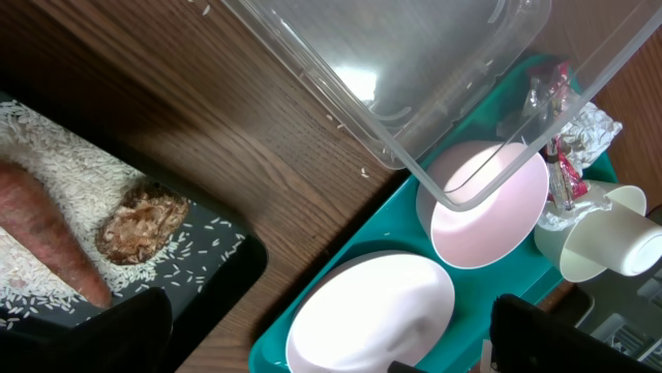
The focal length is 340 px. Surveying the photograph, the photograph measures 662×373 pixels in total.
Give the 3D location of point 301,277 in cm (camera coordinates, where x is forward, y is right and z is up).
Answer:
(31.2, -2.8, -8.3)

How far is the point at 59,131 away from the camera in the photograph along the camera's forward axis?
20.0 cm

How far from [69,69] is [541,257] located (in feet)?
1.632

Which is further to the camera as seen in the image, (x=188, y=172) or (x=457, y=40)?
(x=457, y=40)

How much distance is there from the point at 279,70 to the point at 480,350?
440 mm

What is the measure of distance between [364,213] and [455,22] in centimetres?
17.2

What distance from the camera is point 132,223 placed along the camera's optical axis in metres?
0.220

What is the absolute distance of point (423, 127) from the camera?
0.287 metres

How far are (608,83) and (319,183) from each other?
315mm

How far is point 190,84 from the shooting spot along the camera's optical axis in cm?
21.7

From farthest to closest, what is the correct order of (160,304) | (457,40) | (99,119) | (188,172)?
(457,40)
(188,172)
(99,119)
(160,304)

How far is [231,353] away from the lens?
0.323m

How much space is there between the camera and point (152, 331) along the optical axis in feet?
0.284

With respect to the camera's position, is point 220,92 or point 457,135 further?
point 457,135

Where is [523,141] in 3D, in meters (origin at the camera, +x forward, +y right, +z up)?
(0.222, 0.127, 0.031)

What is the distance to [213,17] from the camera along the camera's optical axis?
206 mm

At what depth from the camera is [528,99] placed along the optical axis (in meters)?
0.272
